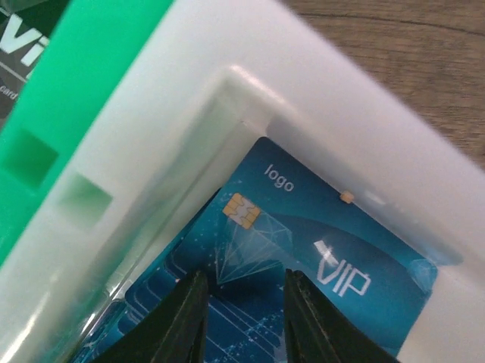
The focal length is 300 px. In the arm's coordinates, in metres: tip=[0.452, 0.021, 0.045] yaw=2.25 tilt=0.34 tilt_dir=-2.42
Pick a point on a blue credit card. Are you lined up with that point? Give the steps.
Blue credit card: pixel (275, 219)
Where the gripper would land: (246, 283)
Error right in the image ~ 0.010 m
Error up in the image ~ 0.020 m
Image right, in the arm's axes = (cos(yaw), sin(yaw)) = (cos(2.25), sin(2.25)) = (-0.628, 0.778)
Image up, in the arm's axes = (-sin(yaw), cos(yaw)) = (-0.778, -0.628)
Move = error right * image right + error up * image up = 0.010 * (-0.628, 0.778) + 0.020 * (-0.778, -0.628) = (-0.022, -0.005) m
New position = tip + move = (0.452, 0.021) + (-0.022, -0.005) = (0.430, 0.016) m
Distance to move = sqrt((-0.022)**2 + (-0.005)**2) = 0.023 m
Lined up (within 0.02 m)? 0.023 >= 0.02, so no
